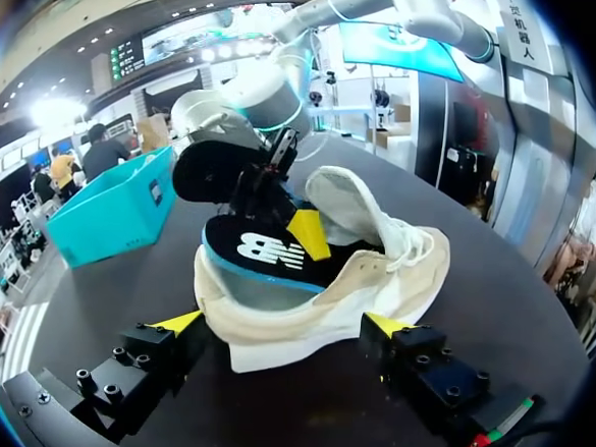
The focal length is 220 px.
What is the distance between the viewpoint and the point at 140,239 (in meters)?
0.34

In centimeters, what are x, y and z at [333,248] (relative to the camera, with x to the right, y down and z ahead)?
(3.0, 2.1, 17.9)

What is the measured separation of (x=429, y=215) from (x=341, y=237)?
0.28 m

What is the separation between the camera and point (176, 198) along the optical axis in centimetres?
53.4

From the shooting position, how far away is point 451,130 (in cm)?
146.0

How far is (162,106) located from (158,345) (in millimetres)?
6420

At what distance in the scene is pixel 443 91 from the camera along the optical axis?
1.29 m

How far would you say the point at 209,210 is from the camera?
0.45 m

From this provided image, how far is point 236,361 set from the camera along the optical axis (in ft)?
0.52

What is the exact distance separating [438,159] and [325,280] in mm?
2137

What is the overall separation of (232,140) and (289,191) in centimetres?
7.2

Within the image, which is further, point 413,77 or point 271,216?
point 413,77

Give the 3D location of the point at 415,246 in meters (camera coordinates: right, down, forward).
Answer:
(0.108, 0.020, 0.176)

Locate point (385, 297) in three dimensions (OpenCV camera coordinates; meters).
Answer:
(0.074, 0.061, 0.161)

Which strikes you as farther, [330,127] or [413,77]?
[330,127]

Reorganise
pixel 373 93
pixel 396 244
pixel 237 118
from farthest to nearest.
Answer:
1. pixel 373 93
2. pixel 237 118
3. pixel 396 244

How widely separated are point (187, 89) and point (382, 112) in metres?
4.99

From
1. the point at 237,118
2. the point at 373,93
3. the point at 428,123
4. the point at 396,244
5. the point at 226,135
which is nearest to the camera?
the point at 396,244

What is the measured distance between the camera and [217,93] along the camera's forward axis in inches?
10.62

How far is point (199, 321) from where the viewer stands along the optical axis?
0.307 feet

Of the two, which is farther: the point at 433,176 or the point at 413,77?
the point at 433,176

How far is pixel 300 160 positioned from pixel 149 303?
0.58m

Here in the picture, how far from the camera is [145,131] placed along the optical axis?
1.47 metres
